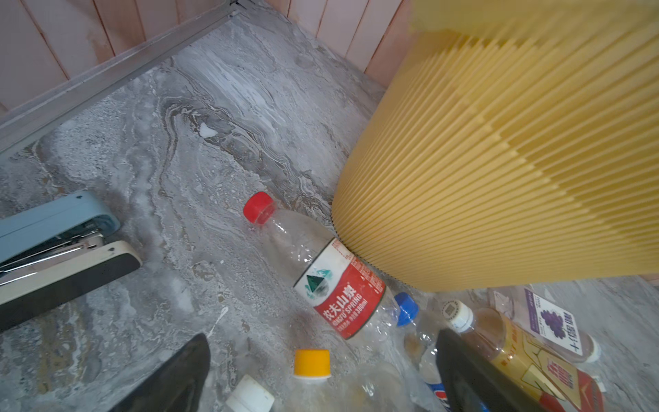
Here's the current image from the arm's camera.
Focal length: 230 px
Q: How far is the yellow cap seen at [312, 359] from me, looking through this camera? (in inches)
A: 7.4 in
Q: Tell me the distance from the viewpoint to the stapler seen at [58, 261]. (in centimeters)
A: 16.8 cm
